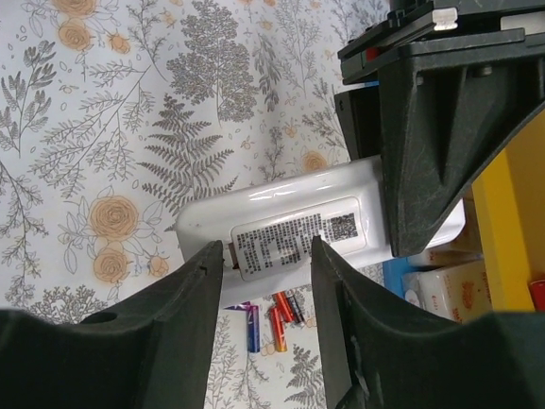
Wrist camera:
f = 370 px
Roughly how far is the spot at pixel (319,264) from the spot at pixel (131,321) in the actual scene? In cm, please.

I get 7.0 centimeters.

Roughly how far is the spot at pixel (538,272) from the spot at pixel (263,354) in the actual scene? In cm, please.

I get 29.6 centimeters.

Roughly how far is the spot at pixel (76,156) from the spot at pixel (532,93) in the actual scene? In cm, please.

I get 31.9 centimeters.

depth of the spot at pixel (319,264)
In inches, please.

Roughly 4.9 inches from the viewpoint.

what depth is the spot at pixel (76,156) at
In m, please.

Approximately 0.315 meters.

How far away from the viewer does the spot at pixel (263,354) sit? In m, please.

About 0.359 meters from the camera.

